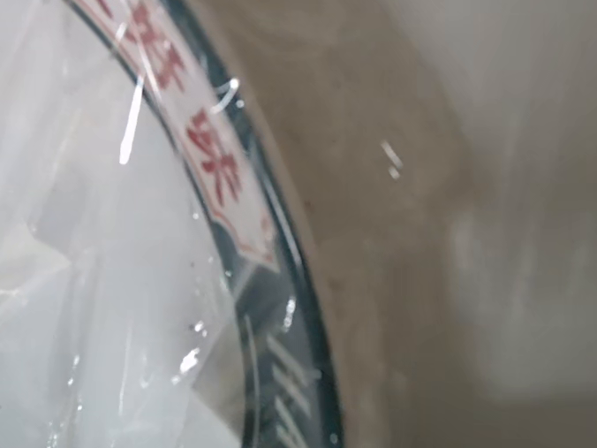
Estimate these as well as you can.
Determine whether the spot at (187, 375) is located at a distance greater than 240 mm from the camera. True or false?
False.

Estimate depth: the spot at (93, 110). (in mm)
92

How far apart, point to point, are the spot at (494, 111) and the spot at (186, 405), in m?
0.07

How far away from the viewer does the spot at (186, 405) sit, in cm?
11

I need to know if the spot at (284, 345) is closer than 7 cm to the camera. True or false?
False.

